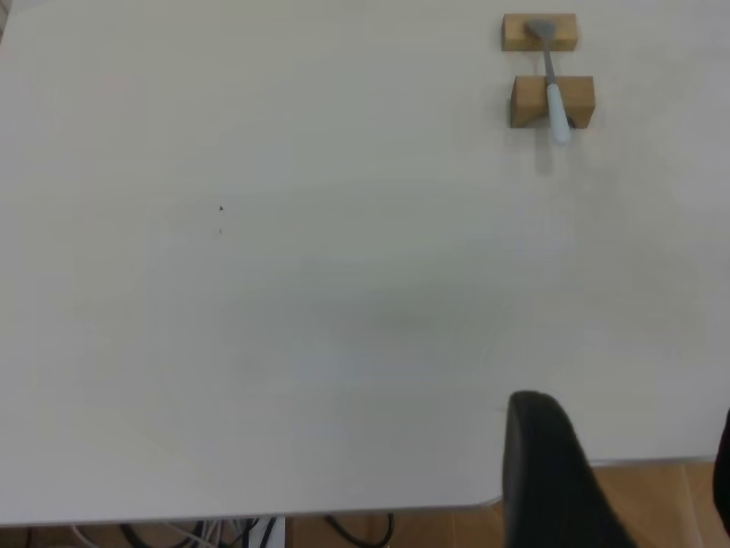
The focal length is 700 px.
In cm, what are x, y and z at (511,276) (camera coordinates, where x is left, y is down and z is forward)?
(-10.3, -0.4, 51.6)

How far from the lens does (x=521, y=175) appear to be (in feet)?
1.816

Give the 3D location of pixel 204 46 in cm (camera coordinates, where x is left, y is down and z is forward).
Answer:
(14.9, -20.9, 62.4)

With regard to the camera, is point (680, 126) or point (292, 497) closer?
point (292, 497)

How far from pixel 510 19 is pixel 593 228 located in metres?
0.207

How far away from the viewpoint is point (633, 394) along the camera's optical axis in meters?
0.476

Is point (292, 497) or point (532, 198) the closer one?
point (292, 497)

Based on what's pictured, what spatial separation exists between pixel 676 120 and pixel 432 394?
1.001 ft

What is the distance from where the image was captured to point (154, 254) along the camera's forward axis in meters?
0.536

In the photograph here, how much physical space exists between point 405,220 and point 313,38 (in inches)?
8.03

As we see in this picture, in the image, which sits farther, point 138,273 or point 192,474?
point 138,273

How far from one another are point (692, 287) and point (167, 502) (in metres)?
0.393

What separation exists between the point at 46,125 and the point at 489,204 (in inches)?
14.77

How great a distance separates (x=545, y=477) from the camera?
0.307ft

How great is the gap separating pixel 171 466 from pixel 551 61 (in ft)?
1.452

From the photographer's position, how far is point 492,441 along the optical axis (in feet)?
1.527

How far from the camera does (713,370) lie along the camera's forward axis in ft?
1.576

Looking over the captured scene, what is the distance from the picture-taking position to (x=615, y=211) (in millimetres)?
536

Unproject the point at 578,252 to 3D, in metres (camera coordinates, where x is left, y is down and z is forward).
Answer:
(-0.154, -0.022, 0.523)

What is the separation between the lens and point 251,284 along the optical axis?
20.54 inches

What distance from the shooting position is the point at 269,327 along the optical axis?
1.661 ft
